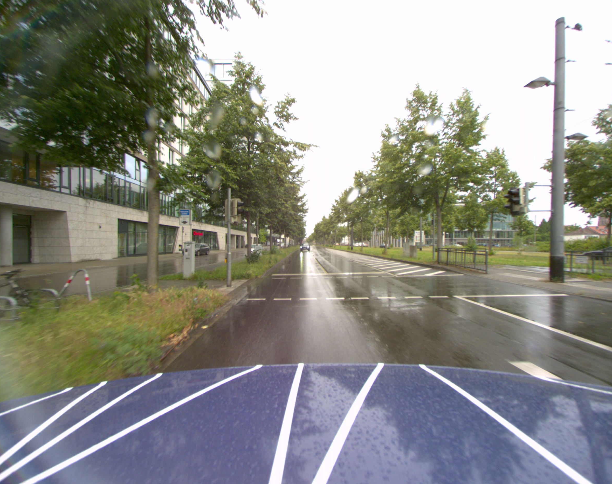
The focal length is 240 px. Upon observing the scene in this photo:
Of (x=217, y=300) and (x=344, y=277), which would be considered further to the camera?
(x=344, y=277)

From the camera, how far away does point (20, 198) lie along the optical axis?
43.7 ft

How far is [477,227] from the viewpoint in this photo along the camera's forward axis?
149 ft

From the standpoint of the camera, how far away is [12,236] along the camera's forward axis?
13.6 metres

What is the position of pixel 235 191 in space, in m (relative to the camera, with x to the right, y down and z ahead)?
(-3.73, -2.63, 12.48)

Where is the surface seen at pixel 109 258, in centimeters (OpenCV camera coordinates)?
(-1656, 139, 1955)

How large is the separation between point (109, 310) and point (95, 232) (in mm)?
18967

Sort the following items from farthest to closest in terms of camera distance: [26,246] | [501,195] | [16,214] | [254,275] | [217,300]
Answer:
[501,195] → [26,246] → [16,214] → [254,275] → [217,300]

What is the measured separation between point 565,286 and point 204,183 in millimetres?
10173

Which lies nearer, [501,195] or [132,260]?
[132,260]

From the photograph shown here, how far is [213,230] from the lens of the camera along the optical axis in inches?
1656

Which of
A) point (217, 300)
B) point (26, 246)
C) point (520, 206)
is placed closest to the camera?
point (217, 300)

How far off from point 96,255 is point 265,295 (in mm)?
18753

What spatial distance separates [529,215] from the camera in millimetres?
34006

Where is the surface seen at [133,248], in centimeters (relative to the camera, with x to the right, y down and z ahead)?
(-1691, 63, 2281)

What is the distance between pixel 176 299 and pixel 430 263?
12.6 m

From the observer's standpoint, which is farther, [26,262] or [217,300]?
[26,262]

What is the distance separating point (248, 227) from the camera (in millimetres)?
14559

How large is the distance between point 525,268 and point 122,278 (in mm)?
18589

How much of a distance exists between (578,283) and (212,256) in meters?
27.9

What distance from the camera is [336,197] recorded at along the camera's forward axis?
4416 centimetres

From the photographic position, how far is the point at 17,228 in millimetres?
15106

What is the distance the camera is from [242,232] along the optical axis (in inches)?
2435
